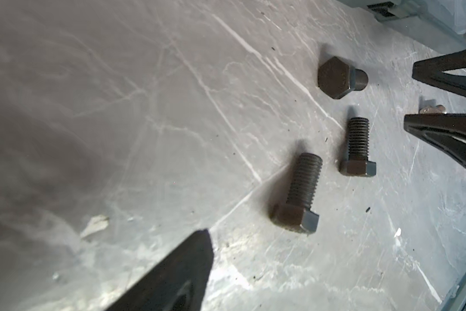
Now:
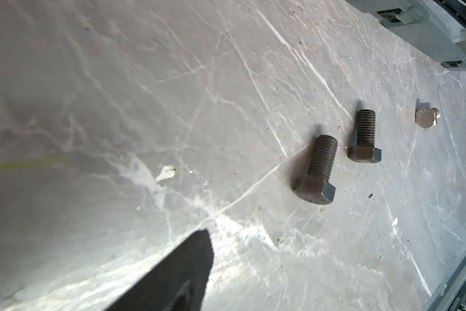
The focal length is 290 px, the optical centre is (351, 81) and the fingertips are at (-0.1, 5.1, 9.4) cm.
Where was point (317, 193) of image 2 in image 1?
[296, 225]
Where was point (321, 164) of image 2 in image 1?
[302, 188]
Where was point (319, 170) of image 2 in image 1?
[299, 196]
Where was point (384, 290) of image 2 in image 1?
[387, 307]
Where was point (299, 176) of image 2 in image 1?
[277, 203]
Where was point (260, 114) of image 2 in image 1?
[223, 138]
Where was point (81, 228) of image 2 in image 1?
out of view
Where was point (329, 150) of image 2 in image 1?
[312, 171]
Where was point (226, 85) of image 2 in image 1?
[174, 109]
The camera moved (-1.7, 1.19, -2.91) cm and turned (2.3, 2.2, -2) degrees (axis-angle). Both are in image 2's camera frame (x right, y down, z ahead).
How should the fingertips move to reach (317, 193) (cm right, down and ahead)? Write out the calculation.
Match in image 1: (296, 225)
Lens distortion: small
With the camera's turn undone = (296, 225) rotated by (-2.3, -2.2, 2) degrees = (278, 239)
Shift in y = 239 - 193 = 46 px
Pixels from centre = 239 - 81 = 158 px
Depth = (focal length * move down - pixels from centre * move ahead) / shift = (290 * 1.19 - 158 * (-2.91)) / 46 = (345.1 - (-459.78)) / 46 = 804.88 / 46 = 17.5 cm
Right of the camera: about -2.1 cm
Down from the camera: about 6.4 cm
From the fingertips = (right, down, depth) - fingertips = (-2.1, 6.4, 17.5) - (-0.1, 5.1, 9.4) = (-2.0, 1.3, 8.1) cm
Would closing now pinch that exact spot? no
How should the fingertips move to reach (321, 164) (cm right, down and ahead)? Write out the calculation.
Match in image 1: (302, 188)
Lens distortion: small
With the camera's turn undone = (302, 188) rotated by (-2.3, -2.2, 2) degrees = (286, 200)
Shift in y = 200 - 164 = 36 px
Pixels from centre = 200 - 81 = 119 px
Depth = (focal length * move down - pixels from centre * move ahead) / shift = (290 * 1.19 - 119 * (-2.91)) / 36 = (345.1 - (-346.29)) / 36 = 691.39 / 36 = 19.2 cm
Right of the camera: about -2.0 cm
Down from the camera: about 5.1 cm
From the fingertips = (right, down, depth) - fingertips = (-2.0, 5.1, 19.2) - (-0.1, 5.1, 9.4) = (-1.9, 0.0, 9.8) cm
Would closing now pinch that exact spot? no
